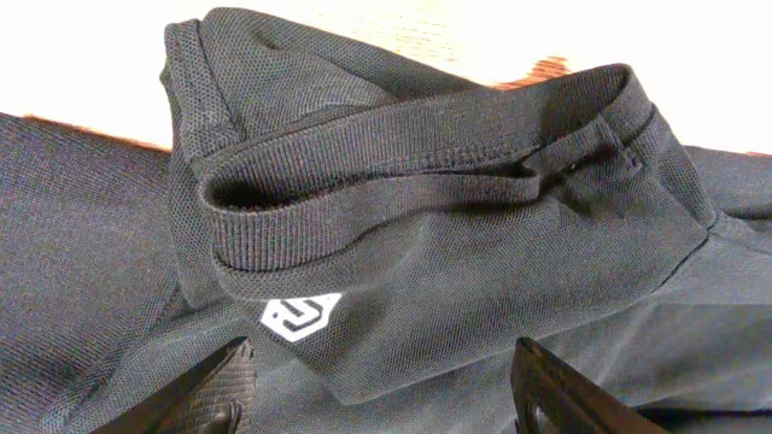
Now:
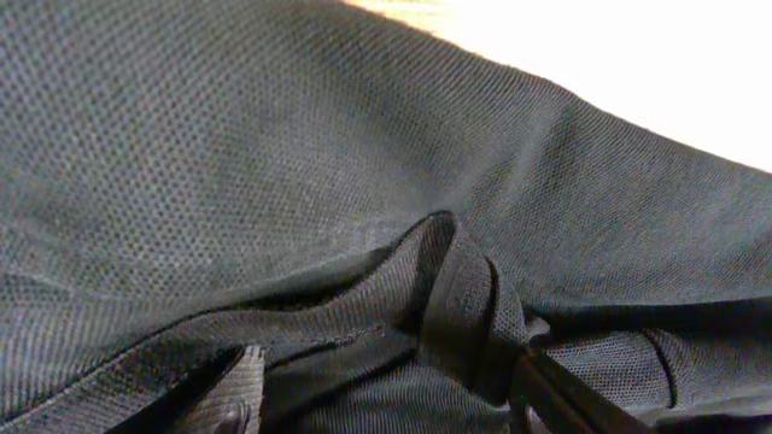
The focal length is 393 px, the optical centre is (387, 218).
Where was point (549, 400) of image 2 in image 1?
on the gripper
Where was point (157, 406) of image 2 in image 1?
on the gripper
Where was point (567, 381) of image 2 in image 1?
on the gripper
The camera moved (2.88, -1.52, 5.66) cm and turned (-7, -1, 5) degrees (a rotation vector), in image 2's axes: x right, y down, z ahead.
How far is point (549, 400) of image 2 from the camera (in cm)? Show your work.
Match in image 1: it moves with the camera, so can't triangulate
Depth: about 7.1 cm
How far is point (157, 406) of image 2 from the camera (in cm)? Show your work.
Match in image 1: it moves with the camera, so can't triangulate
Depth: about 6.1 cm
